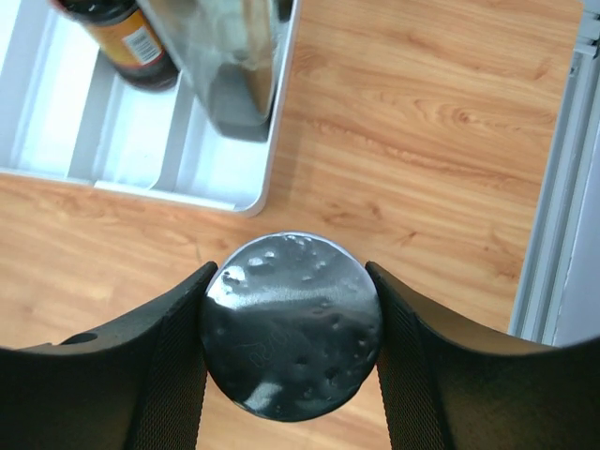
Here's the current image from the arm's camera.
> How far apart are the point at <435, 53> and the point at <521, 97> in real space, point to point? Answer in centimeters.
Roughly 9 centimeters
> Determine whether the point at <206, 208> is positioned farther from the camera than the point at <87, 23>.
Yes
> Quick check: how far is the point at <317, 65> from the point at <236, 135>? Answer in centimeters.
Roughly 11 centimeters
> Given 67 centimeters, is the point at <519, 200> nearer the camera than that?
Yes
